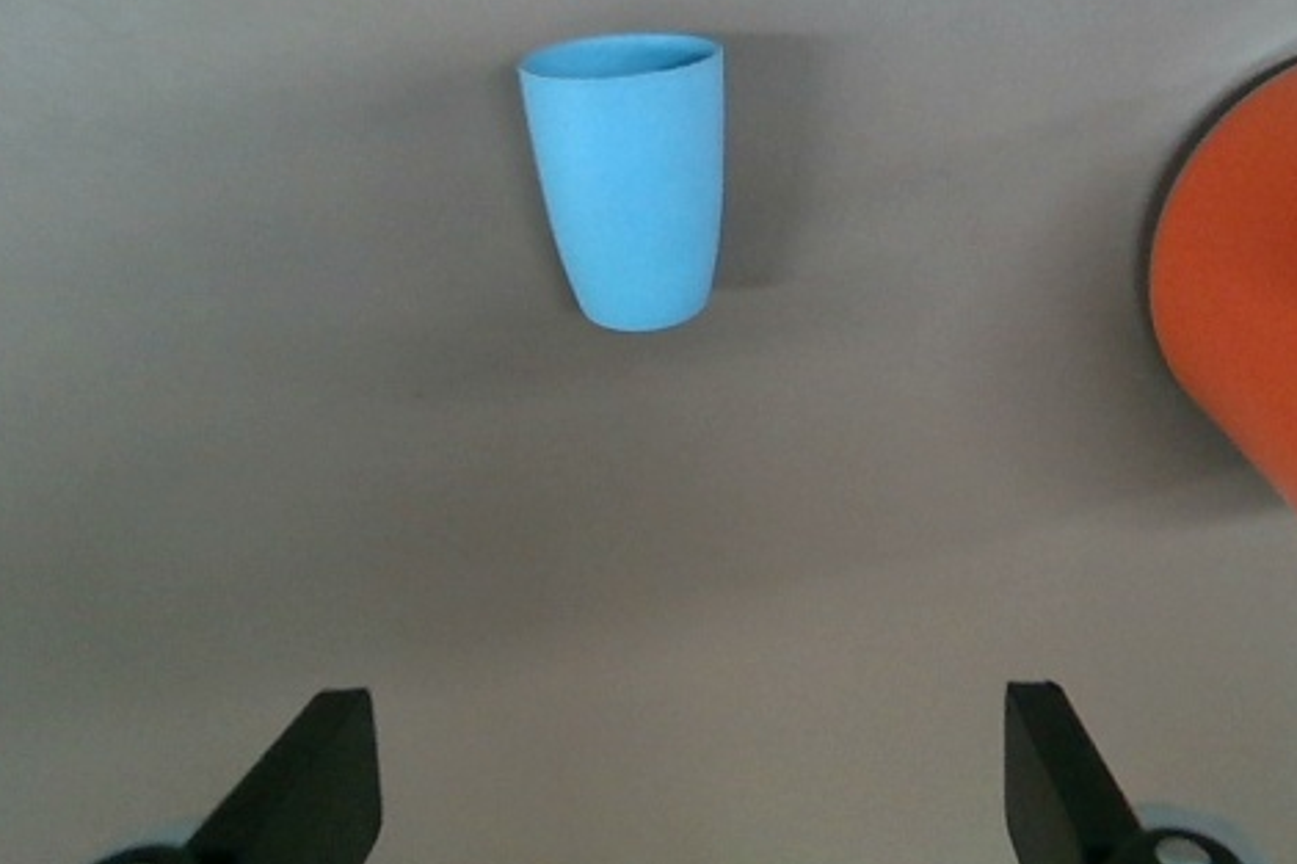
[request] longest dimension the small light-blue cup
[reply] 117 millimetres
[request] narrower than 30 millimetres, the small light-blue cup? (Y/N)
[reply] N
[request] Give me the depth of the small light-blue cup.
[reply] 376 millimetres
